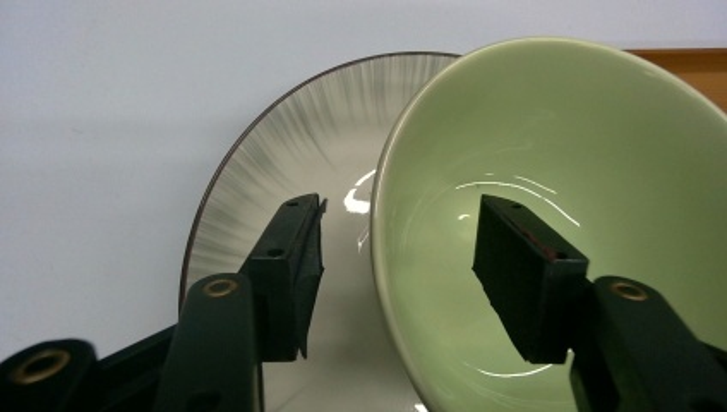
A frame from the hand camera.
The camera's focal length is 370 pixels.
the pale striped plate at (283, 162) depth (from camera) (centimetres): 14
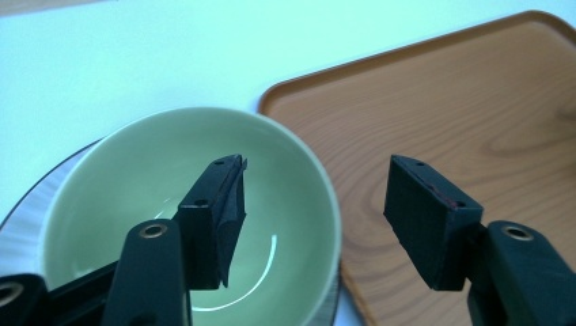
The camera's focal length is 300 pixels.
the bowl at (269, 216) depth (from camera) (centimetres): 18
